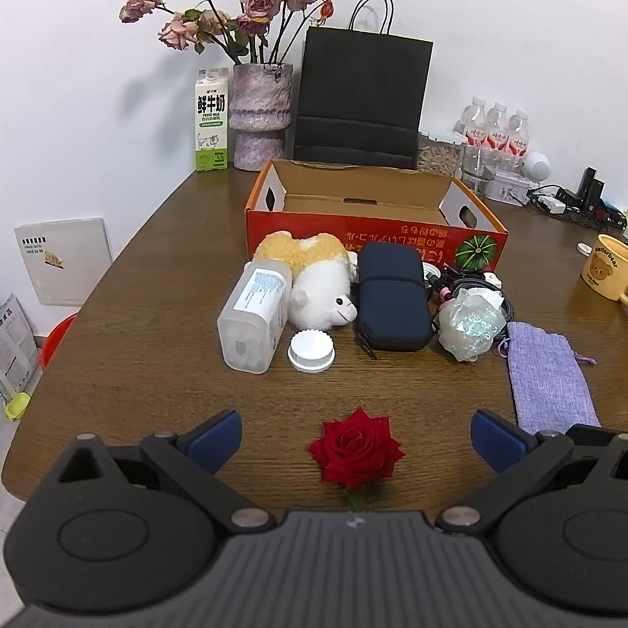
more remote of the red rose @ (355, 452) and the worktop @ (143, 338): worktop
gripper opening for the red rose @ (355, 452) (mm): 54
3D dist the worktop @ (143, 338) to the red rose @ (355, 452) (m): 0.238
